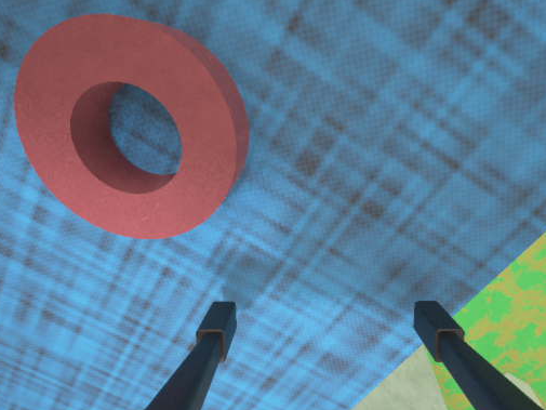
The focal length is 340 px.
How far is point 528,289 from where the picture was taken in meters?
1.08

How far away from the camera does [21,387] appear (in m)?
0.18

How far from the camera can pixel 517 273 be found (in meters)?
1.07

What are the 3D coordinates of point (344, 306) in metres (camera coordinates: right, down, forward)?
(0.030, 0.042, 0.138)

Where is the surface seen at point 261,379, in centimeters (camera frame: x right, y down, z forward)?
(-0.5, 8.2, 16.0)

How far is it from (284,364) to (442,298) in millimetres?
75

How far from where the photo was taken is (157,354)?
0.529ft

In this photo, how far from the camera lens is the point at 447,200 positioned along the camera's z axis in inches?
4.55

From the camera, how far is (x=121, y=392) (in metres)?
0.17

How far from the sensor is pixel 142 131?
12.0cm

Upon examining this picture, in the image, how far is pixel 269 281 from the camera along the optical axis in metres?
0.14

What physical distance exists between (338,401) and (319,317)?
0.05m

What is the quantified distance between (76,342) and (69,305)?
0.02 m

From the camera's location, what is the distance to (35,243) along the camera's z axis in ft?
0.47

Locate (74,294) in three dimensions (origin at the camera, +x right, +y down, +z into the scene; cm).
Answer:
(-8.4, 3.9, 15.3)
